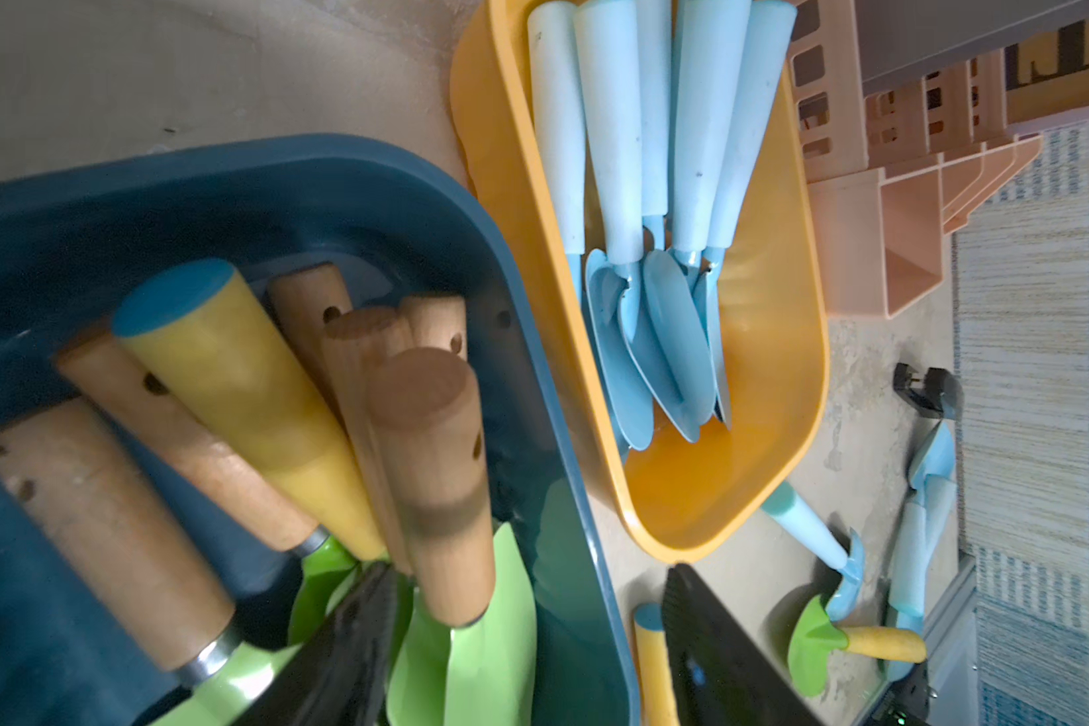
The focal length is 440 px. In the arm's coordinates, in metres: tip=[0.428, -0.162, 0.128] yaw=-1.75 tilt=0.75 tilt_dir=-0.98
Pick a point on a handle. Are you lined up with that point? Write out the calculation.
Handle: at (55, 458)
Going straight down, the gripper lands at: (397, 472)
Offset right in the image: about -0.091 m
Offset up in the image: about 0.022 m
Image right, in the arm's axes = (cos(yaw), sin(yaw)) = (cos(-1.75), sin(-1.75)) = (-0.178, -0.984)
Image up, in the arm's axes = (-sin(yaw), cos(yaw)) = (0.984, -0.178)
Move = offset right * image right + offset up * image up = -0.091 * (-0.178, -0.984) + 0.022 * (0.984, -0.178) = (0.038, 0.086) m
Goal = tip + move = (0.428, -0.162) + (0.038, 0.086) = (0.466, -0.076) m
Distance to move = sqrt(0.038^2 + 0.086^2) = 0.094 m
Lined up (within 0.02 m)? 0.094 >= 0.02, so no
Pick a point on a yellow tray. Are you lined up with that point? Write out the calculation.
Yellow tray: at (686, 491)
Going straight down, the gripper lands at: (397, 472)
Offset right in the image: about 0.131 m
Offset up in the image: about -0.021 m
Image right, in the arm's axes = (cos(yaw), sin(yaw)) = (cos(-1.75), sin(-1.75)) = (-0.178, -0.984)
Image up, in the arm's axes = (-sin(yaw), cos(yaw)) = (0.984, -0.178)
Move = offset right * image right + offset up * image up = 0.131 * (-0.178, -0.984) + (-0.021) * (0.984, -0.178) = (-0.044, -0.125) m
Goal = tip + move = (0.428, -0.162) + (-0.044, -0.125) = (0.384, -0.287) m
Distance to move = sqrt((-0.044)^2 + (-0.125)^2) = 0.133 m
Lined up (within 0.02 m)? 0.133 >= 0.02, so no
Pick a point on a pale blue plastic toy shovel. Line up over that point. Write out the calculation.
Pale blue plastic toy shovel: at (606, 14)
Going straight down, the gripper lands at: (397, 472)
Offset right in the image: about 0.062 m
Offset up in the image: about 0.166 m
Image right, in the arm's axes = (cos(yaw), sin(yaw)) = (cos(-1.75), sin(-1.75)) = (-0.178, -0.984)
Image up, in the arm's axes = (-sin(yaw), cos(yaw)) = (0.984, -0.178)
Move = offset right * image right + offset up * image up = 0.062 * (-0.178, -0.984) + 0.166 * (0.984, -0.178) = (0.152, -0.091) m
Goal = tip + move = (0.428, -0.162) + (0.152, -0.091) = (0.580, -0.253) m
Distance to move = sqrt(0.152^2 + (-0.091)^2) = 0.177 m
Lined up already (within 0.02 m)? 0.177 >= 0.02, so no
